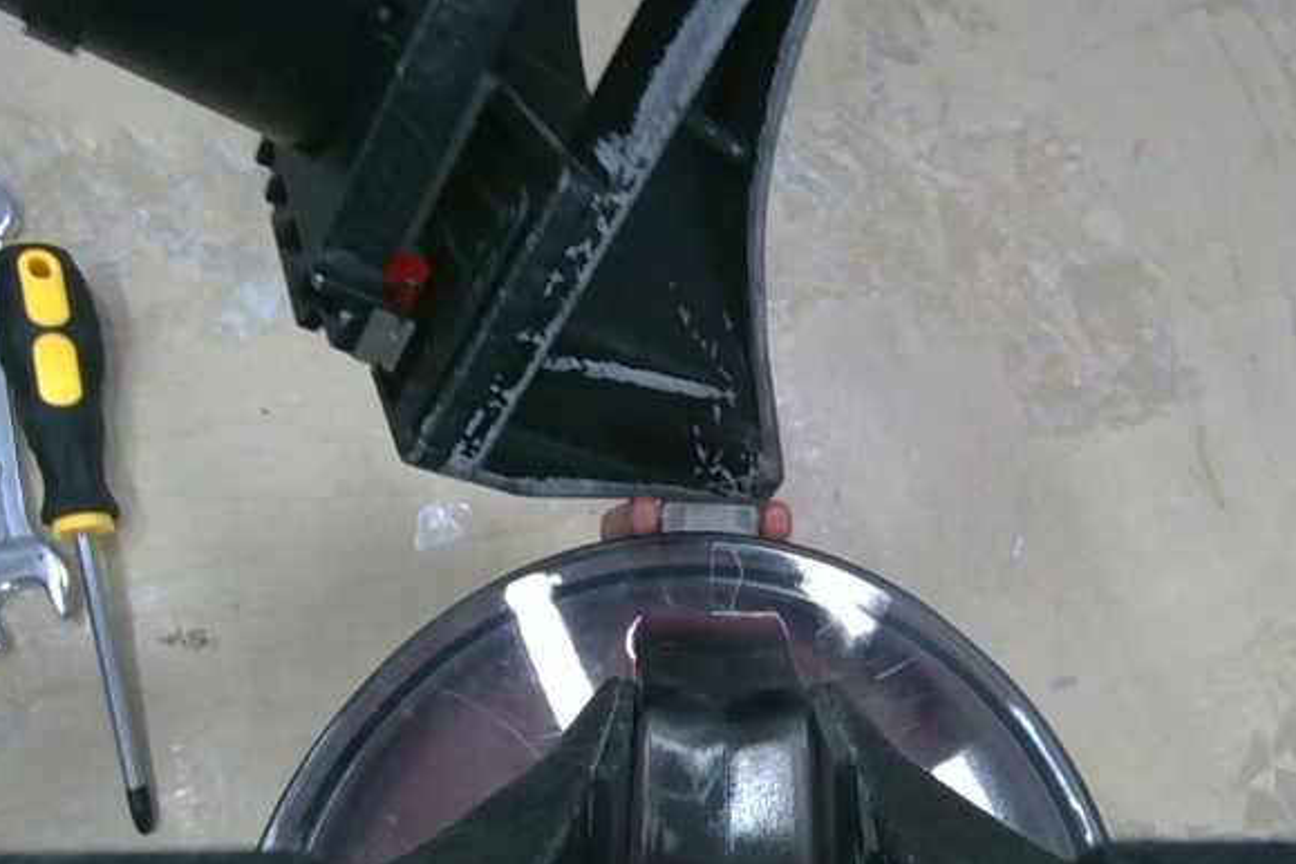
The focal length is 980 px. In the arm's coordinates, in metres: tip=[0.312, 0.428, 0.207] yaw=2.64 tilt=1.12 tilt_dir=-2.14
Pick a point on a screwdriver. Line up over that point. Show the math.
Screwdriver: pixel (48, 330)
Spot straight below the gripper: (728, 717)
Error right in the picture ≈ -0.202 m
Error up in the picture ≈ 0.142 m
Picture right, in the arm's axes = (cos(yaw), sin(yaw)) = (cos(2.64), sin(2.64)) = (-0.877, 0.481)
Picture up, in the arm's axes = (-sin(yaw), cos(yaw)) = (-0.481, -0.877)
Move = error right × picture right + error up × picture up = -0.202 × (-0.877, 0.481) + 0.142 × (-0.481, -0.877) = (0.109, -0.222) m
Target = tip + move = (0.312, 0.428) + (0.109, -0.222) = (0.421, 0.206) m
Length of the move = √(0.109² + (-0.222)²) = 0.247 m
Lined up already (within 0.02 m)? 0.247 ≥ 0.02, so no
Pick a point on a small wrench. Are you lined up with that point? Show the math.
Small wrench: pixel (14, 560)
Spot straight below the gripper: (728, 717)
Error right in the picture ≈ -0.211 m
Error up in the picture ≈ 0.071 m
Picture right, in the arm's axes = (cos(yaw), sin(yaw)) = (cos(2.64), sin(2.64)) = (-0.877, 0.481)
Picture up, in the arm's axes = (-sin(yaw), cos(yaw)) = (-0.481, -0.877)
Move = error right × picture right + error up × picture up = -0.211 × (-0.877, 0.481) + 0.071 × (-0.481, -0.877) = (0.151, -0.164) m
Target = tip + move = (0.312, 0.428) + (0.151, -0.164) = (0.463, 0.264) m
Length of the move = √(0.151² + (-0.164)²) = 0.223 m
Lined up (within 0.02 m)? 0.223 ≥ 0.02, so no
